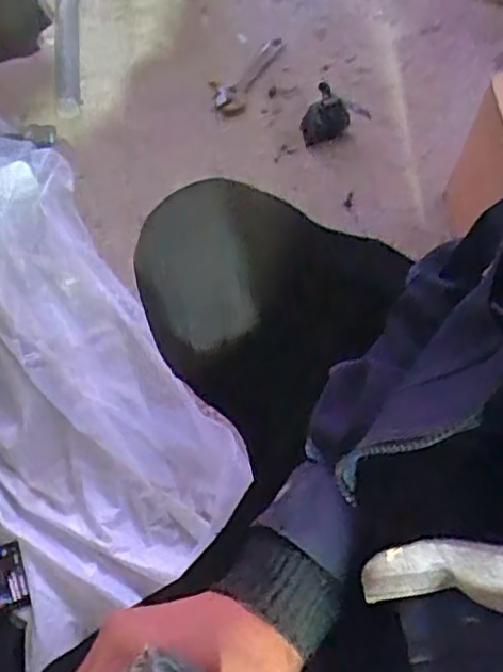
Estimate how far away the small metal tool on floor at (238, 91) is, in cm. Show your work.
Opposite edges: (212, 98), (284, 47)
Physical size: about 17.6 cm
Size in pixels = sqrt((284 - 212)^2 + (98 - 47)^2) = 88 px
Focal length: about 690 px
Distance from the camera = focal length * physical size / size in pixels = 690 * 17.6 / 88 = 138.0 cm
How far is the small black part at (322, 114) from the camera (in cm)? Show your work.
Opposite edges: (324, 81), (324, 142)
Physical size: about 11.4 cm
Size in pixels = 142 - 81 = 61 px
Distance from the camera = focal length * physical size / size in pixels = 690 * 11.4 / 61 = 129.0 cm
